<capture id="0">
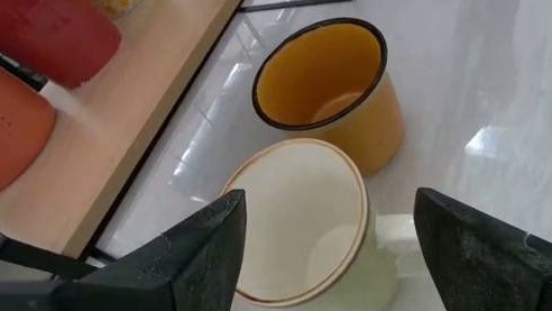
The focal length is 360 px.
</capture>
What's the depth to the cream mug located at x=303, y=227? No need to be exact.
0.19 m.
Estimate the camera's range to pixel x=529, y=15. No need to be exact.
0.33 m.
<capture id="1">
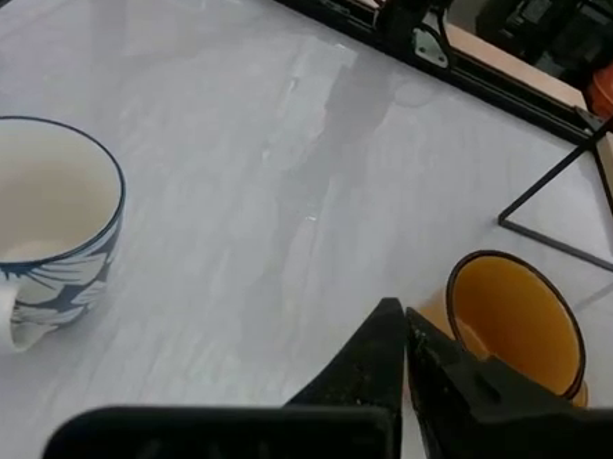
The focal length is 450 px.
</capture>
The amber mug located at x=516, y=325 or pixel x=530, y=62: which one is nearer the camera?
The amber mug located at x=516, y=325.
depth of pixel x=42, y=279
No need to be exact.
0.21 m.
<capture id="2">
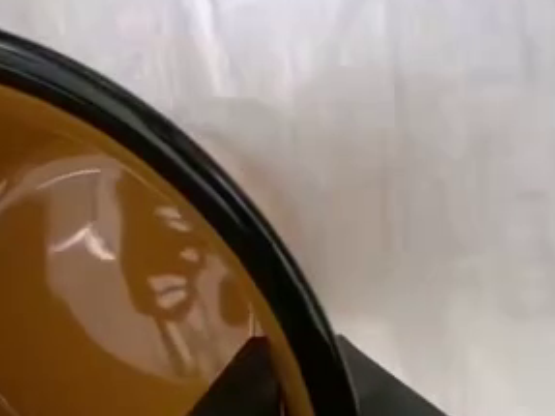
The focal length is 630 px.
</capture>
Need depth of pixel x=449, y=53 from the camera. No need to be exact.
0.15 m.
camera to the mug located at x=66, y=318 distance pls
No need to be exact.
0.15 m.
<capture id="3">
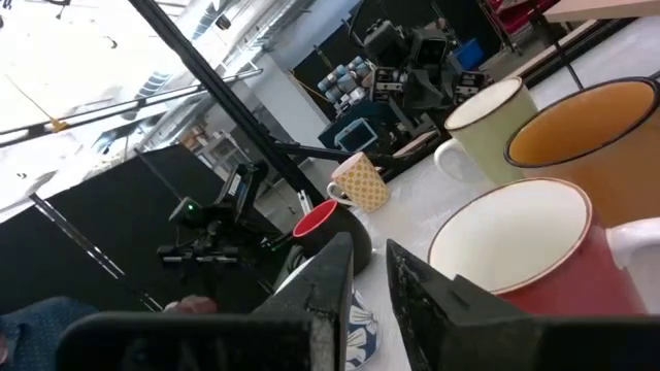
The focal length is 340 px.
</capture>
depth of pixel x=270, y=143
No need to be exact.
0.79 m.
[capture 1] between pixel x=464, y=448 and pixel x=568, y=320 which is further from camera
Pixel x=568, y=320.
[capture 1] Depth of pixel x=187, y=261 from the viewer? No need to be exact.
0.34 m.
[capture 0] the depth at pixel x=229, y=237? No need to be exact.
0.09 m.
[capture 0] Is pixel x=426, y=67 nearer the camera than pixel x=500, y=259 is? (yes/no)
No.
